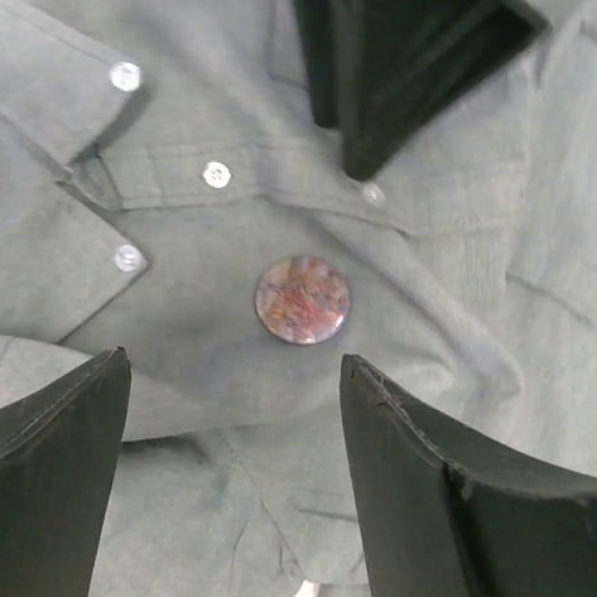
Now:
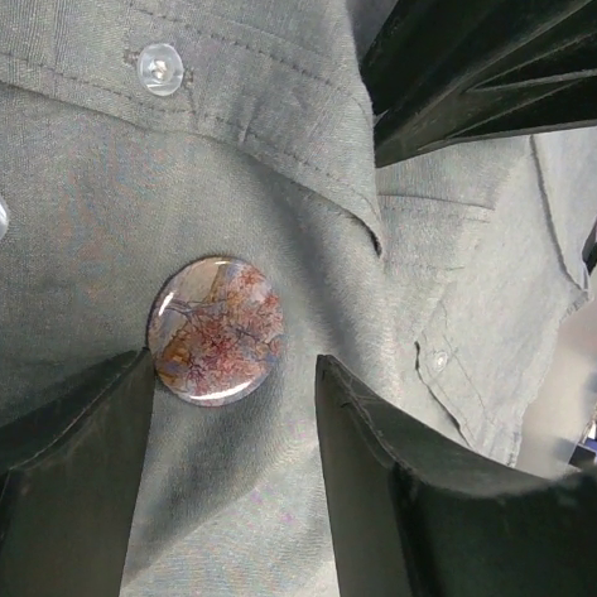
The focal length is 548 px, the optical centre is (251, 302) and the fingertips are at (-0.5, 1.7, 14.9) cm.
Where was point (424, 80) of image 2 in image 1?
[355, 109]
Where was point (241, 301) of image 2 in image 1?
[311, 277]
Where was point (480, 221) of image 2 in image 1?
[512, 172]
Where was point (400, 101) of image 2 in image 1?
[356, 128]
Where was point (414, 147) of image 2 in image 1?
[379, 154]
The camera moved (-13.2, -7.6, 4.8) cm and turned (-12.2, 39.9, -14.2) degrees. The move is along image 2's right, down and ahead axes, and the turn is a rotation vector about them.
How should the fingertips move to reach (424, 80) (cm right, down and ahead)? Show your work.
In image 1: (355, 109)
Lens distortion: small
Without the rotation = (355, 109) rotated by (12.2, -39.9, 14.2) degrees = (14, -79)
Disparity in x = 14 - 424 = -410 px
Pixels from centre = 14 - 251 = -237 px
Depth = (focal length * move right - pixels from centre * move ahead) / disparity = (548 * (-13.2) - (-237) * 4.8) / (-410) = (-7233.6 - (-1137.6)) / (-410) = -6096 / (-410) = 14.9 cm
Right of the camera = (x - centre x) * depth / focal length = (424 - 251) * 14.9 / 548 = 4.7 cm
Down from the camera = (y - centre y) * depth / focal length = (80 - 302) * 14.9 / 548 = -6.0 cm
From the fingertips = (right, down, depth) - fingertips = (4.7, -6.0, 14.9) - (-0.5, 1.7, 14.9) = (5.2, -7.7, 0.0) cm
Between the fingers? no
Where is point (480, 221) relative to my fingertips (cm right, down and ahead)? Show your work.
In image 1: (512, 172)
Lens distortion: small
Without the rotation = (512, 172) rotated by (12.2, -39.9, 14.2) degrees = (154, 76)
Disparity in x = 154 - 480 = -326 px
Pixels from centre = 154 - 251 = -97 px
Depth = (focal length * move right - pixels from centre * move ahead) / disparity = (548 * (-13.2) - (-97) * 4.8) / (-326) = (-7233.6 - (-465.6)) / (-326) = -6768 / (-326) = 20.8 cm
Right of the camera = (x - centre x) * depth / focal length = (480 - 251) * 20.8 / 548 = 8.7 cm
Down from the camera = (y - centre y) * depth / focal length = (221 - 302) * 20.8 / 548 = -3.1 cm
From the fingertips = (right, down, depth) - fingertips = (8.7, -3.1, 20.8) - (-0.5, 1.7, 14.9) = (9.2, -4.8, 5.9) cm
Between the fingers? no
